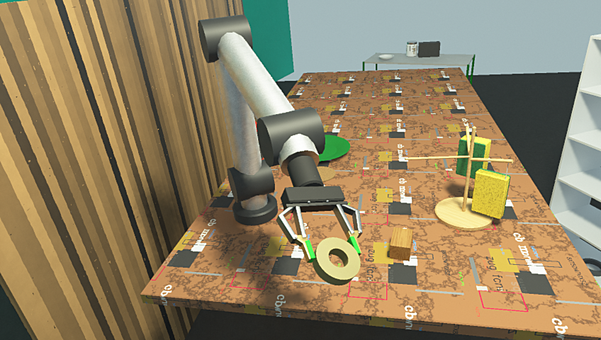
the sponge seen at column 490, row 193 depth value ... 0.94 m
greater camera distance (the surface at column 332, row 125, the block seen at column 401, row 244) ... the surface at column 332, row 125
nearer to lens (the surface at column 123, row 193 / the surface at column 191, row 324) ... the surface at column 123, row 193
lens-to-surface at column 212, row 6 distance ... 1.98 m
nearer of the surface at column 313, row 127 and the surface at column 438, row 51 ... the surface at column 313, row 127
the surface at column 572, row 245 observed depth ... 0.89 m
